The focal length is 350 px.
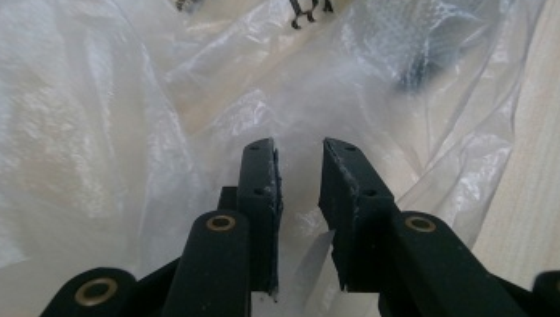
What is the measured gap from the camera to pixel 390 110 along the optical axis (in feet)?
0.421

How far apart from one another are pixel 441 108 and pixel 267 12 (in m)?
0.072

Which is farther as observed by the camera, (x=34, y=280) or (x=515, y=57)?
(x=515, y=57)

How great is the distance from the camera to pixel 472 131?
0.124 meters

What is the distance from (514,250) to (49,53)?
0.584 ft

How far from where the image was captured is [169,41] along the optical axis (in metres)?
0.119

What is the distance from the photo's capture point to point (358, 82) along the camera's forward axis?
0.128 meters

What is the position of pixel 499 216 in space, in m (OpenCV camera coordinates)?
(0.078, 0.021, 0.127)

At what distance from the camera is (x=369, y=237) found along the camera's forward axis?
78 millimetres

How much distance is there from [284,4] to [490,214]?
0.333ft

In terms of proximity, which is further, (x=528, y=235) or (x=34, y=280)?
(x=528, y=235)

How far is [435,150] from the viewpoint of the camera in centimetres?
12.4

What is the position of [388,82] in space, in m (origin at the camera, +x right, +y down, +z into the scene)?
(0.040, -0.028, 0.131)

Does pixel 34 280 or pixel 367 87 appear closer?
pixel 34 280

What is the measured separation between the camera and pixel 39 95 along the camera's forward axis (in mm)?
114

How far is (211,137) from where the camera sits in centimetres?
11.6

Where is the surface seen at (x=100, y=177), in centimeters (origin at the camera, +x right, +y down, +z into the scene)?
(-5.7, 0.6, 11.0)

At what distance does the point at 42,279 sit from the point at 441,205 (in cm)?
12.6

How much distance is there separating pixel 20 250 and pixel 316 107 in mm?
107

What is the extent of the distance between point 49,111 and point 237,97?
0.062 meters

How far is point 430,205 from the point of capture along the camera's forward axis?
0.372 ft
